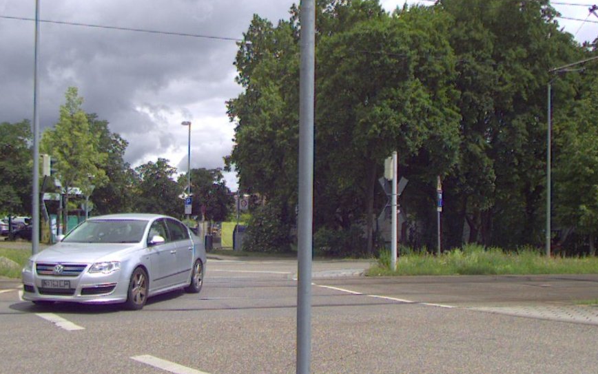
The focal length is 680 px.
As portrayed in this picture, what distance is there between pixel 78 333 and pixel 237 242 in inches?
1339

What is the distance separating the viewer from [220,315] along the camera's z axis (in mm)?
9078

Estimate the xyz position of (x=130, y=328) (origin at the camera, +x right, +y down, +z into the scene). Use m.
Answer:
(-2.01, 1.63, 7.85)

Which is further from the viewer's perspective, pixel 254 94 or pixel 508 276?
pixel 254 94

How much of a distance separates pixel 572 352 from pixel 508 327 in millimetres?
1449

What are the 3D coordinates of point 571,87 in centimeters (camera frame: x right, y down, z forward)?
(1486, -521, 4004)

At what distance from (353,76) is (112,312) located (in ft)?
86.1

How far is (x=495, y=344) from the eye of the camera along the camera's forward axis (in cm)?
793

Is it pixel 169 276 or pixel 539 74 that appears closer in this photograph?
pixel 169 276

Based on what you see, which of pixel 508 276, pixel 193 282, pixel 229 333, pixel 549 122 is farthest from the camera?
pixel 549 122

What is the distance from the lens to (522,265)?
2058cm

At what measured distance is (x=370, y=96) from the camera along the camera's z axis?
1359 inches

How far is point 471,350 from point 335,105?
1276 inches

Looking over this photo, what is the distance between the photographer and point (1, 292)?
11.1m

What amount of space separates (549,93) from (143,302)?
35248 millimetres

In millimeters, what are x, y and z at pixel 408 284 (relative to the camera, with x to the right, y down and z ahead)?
(2216, 1945, 14285)

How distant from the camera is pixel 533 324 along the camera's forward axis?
31.5 feet

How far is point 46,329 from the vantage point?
777 cm

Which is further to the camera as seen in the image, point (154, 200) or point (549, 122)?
point (154, 200)

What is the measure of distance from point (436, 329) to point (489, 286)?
622 cm

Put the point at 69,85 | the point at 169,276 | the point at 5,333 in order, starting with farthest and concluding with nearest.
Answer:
the point at 69,85 → the point at 169,276 → the point at 5,333

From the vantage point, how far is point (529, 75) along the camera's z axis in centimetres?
4028

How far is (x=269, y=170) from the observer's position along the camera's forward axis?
45.2 m
